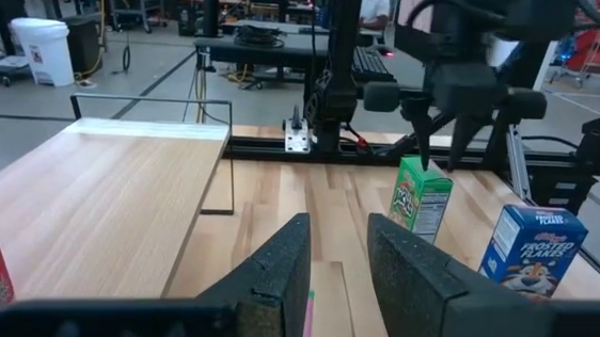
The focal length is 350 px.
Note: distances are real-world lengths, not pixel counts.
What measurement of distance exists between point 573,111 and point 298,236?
493.6 centimetres

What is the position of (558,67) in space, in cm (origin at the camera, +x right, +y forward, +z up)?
(402.3, 521.5, 156.9)

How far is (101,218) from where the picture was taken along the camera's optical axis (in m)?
0.280

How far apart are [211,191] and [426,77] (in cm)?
38.2

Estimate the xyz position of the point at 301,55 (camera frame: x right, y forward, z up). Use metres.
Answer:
(0.005, 1.017, 0.332)

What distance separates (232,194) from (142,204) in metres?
0.278

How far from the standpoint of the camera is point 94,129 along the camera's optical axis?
0.426 m

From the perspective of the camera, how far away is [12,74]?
341.4cm

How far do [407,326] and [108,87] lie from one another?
4.099m

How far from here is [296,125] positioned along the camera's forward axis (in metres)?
0.801

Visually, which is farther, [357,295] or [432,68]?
[357,295]

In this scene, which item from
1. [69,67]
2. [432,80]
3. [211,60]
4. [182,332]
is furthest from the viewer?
[69,67]

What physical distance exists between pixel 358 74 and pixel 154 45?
16.652 ft

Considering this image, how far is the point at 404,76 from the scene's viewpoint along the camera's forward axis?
1.136m

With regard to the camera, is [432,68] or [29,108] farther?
[29,108]

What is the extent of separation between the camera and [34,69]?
340.5cm

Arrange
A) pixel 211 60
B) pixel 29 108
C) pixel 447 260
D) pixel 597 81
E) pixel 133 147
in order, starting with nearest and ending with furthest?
pixel 447 260 < pixel 133 147 < pixel 211 60 < pixel 29 108 < pixel 597 81

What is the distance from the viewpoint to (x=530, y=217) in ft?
1.180

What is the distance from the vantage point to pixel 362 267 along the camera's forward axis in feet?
1.484

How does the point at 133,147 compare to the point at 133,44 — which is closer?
the point at 133,147

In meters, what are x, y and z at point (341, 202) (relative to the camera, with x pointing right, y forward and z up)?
(0.070, 0.585, -0.057)

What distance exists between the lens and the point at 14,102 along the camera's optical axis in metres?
3.048

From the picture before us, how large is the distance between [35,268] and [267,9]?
4338mm
